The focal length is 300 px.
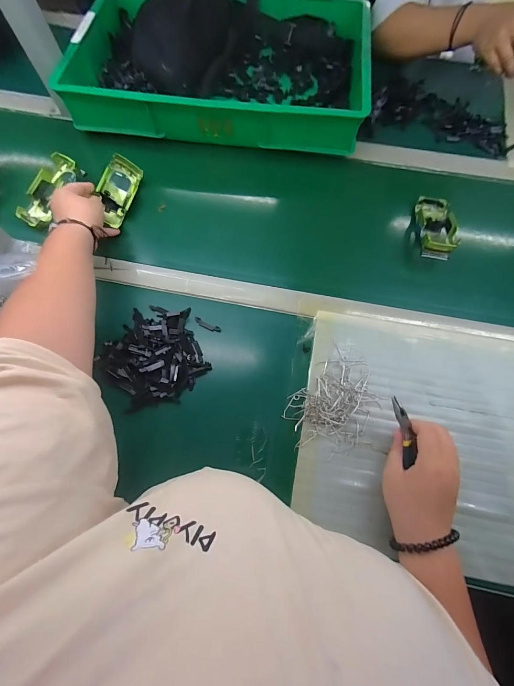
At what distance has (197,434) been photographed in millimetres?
410

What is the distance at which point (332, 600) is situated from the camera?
21.8 centimetres

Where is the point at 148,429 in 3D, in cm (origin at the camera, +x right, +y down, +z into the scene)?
(-14.5, 11.5, 40.3)

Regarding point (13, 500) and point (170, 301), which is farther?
point (170, 301)

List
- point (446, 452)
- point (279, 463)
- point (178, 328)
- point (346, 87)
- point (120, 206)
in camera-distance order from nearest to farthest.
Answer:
point (446, 452), point (279, 463), point (178, 328), point (120, 206), point (346, 87)

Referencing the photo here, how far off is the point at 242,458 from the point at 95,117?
664mm

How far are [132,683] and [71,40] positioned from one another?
888 millimetres

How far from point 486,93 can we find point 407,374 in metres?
0.671

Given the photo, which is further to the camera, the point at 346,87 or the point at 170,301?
the point at 346,87

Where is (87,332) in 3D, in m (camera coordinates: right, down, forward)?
(-0.203, -0.012, 0.362)

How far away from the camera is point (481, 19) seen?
0.525 metres

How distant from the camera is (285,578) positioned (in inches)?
8.42

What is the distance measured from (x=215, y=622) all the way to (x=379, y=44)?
960mm

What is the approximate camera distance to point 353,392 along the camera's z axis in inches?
16.37

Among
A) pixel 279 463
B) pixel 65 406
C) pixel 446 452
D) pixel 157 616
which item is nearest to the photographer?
pixel 157 616

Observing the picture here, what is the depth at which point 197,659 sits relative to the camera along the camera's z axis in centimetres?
15.8

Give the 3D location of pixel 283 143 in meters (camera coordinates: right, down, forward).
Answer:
(0.050, -0.375, 0.569)

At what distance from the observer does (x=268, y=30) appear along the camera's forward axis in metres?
0.660

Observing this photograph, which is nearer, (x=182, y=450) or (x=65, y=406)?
(x=65, y=406)

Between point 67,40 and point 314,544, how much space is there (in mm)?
883

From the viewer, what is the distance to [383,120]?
60.3cm

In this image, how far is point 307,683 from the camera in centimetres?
16.8

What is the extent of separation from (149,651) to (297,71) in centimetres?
89.1
